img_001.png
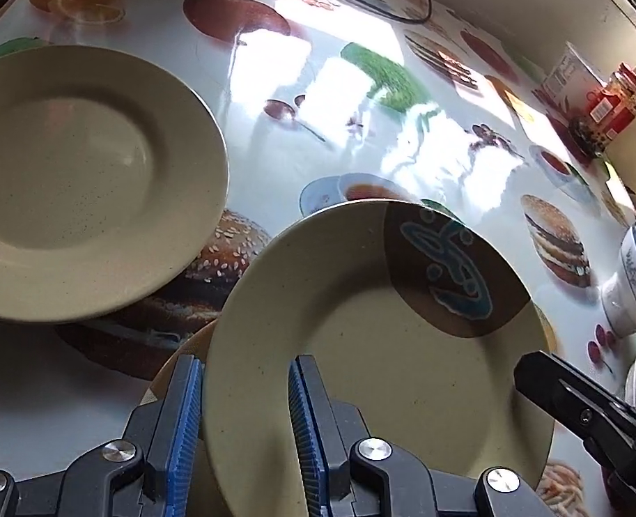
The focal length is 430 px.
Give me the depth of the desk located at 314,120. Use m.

0.249 meters.

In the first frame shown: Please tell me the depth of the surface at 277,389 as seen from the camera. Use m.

0.126 meters.

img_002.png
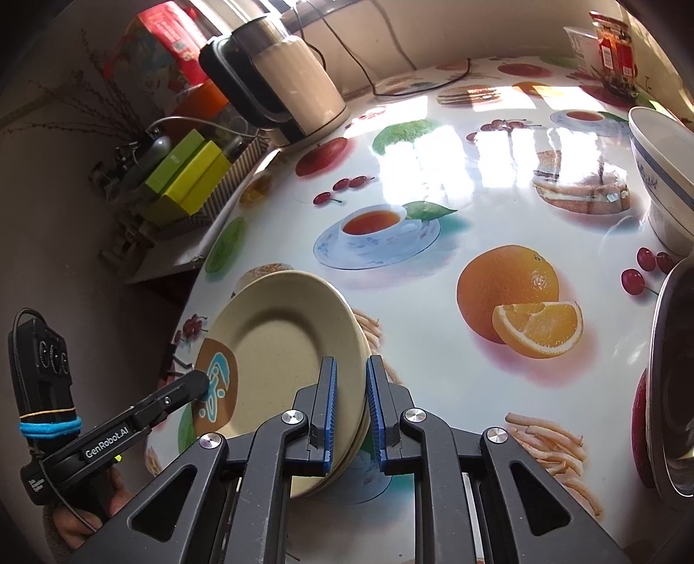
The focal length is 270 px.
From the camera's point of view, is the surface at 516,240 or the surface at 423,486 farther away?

The surface at 516,240.

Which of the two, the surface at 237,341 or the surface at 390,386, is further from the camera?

The surface at 237,341.

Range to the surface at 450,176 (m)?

0.198 meters.

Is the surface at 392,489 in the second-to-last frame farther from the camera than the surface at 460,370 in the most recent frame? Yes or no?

No.

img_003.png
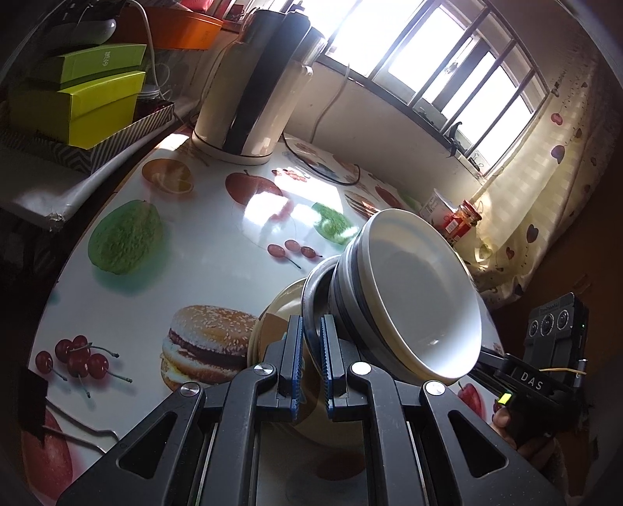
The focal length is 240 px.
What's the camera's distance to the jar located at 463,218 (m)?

0.479 meters.

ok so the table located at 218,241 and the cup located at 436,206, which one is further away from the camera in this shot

The cup.

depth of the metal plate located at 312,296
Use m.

0.128 meters.

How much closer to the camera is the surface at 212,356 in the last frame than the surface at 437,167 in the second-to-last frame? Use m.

0.054 meters.

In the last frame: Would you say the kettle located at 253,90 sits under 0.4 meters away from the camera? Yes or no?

Yes.

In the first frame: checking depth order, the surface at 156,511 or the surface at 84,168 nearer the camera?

The surface at 156,511.

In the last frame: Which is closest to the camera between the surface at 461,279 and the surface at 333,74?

The surface at 461,279.

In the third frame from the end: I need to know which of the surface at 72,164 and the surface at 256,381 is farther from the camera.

The surface at 72,164.

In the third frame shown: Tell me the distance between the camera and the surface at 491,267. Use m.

0.648 meters.

